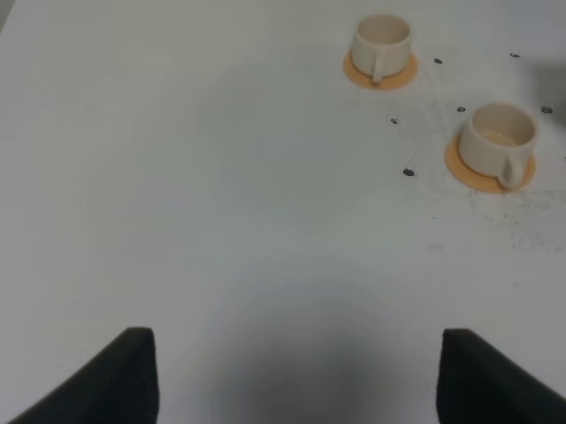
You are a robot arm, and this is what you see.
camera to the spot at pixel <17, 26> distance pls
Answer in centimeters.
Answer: 56.4 cm.
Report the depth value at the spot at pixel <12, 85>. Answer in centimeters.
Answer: 51.1 cm.
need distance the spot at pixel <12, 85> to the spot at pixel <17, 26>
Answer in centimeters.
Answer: 9.5 cm.
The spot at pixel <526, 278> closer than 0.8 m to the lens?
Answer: Yep.
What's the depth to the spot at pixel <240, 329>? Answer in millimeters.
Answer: 367 mm.
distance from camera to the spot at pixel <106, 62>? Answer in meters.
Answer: 0.530 m.
